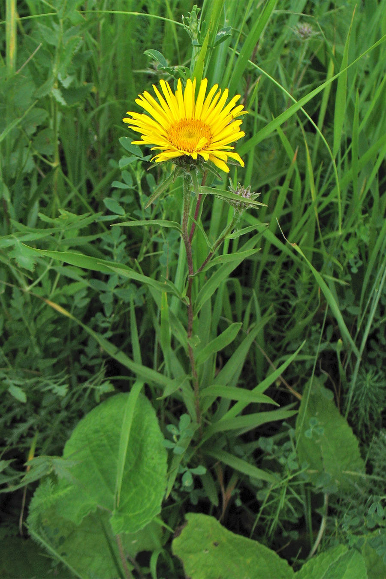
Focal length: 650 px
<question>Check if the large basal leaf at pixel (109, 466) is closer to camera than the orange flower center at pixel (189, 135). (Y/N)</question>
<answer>N</answer>
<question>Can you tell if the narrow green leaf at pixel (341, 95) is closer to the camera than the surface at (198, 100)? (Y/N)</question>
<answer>N</answer>
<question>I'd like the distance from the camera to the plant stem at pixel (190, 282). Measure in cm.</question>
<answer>The depth is 29.0 cm.</answer>
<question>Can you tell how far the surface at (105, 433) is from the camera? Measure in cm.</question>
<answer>Somewhere near 35.5 cm.</answer>
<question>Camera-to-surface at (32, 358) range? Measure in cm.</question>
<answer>Its depth is about 35.6 cm.</answer>
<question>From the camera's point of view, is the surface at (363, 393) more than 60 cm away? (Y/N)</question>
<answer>N</answer>
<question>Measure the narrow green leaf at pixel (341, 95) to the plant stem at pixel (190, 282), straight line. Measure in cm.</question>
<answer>Straight line: 12.5 cm.</answer>
